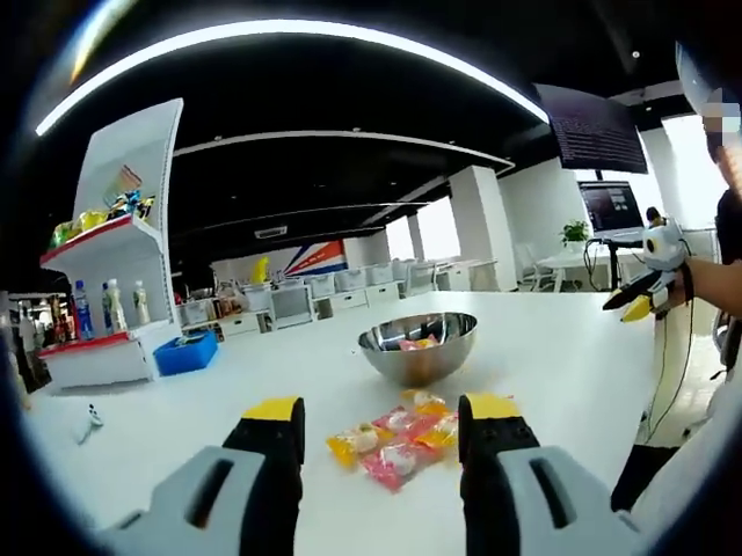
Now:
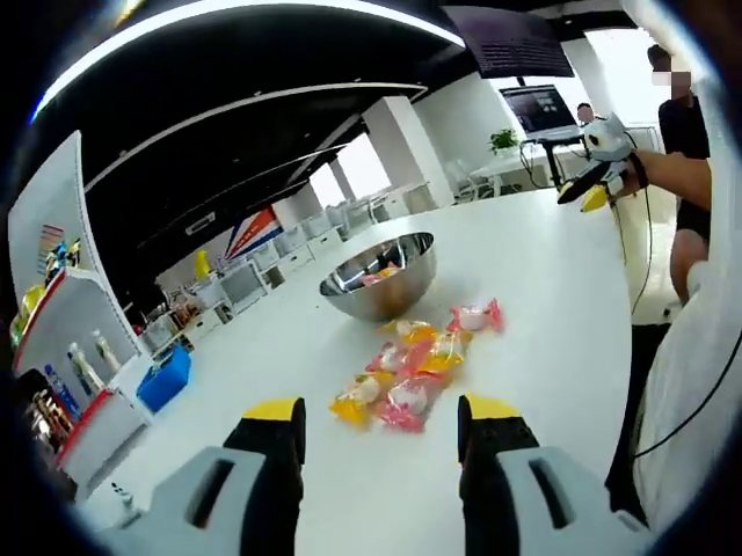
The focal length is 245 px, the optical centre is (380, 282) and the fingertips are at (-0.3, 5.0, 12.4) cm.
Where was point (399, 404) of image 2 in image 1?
[386, 462]
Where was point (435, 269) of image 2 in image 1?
[468, 353]
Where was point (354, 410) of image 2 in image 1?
[346, 452]
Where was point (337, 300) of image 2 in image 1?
[371, 354]
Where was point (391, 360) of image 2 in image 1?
[397, 423]
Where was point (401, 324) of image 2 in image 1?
[419, 395]
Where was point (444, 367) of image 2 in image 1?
[440, 444]
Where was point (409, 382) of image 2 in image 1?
[404, 446]
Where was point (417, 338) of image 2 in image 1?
[428, 411]
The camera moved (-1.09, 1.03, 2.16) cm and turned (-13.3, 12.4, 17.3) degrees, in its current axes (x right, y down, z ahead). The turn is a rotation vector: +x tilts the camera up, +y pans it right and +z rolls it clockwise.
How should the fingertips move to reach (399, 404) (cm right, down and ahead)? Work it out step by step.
In image 1: (386, 462)
Lens distortion: too large to triangulate
Depth by eye: about 19.8 cm
Right of the camera: about 1.7 cm
Down from the camera: about 10.9 cm
From the fingertips = (right, down, depth) - fingertips = (1.7, 10.9, 19.8) - (-0.3, 5.0, 12.4) = (2.0, 5.9, 7.4) cm
Between the fingers? no
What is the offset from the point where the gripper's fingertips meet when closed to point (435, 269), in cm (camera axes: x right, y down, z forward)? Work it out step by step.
In image 1: (468, 353)
Lens distortion: too large to triangulate
Depth by eye: about 35.2 cm
Right of the camera: about 8.1 cm
Down from the camera: about -1.9 cm
From the fingertips = (right, down, depth) - fingertips = (8.1, -1.9, 35.2) - (-0.3, 5.0, 12.4) = (8.4, -6.9, 22.8) cm
Between the fingers? no
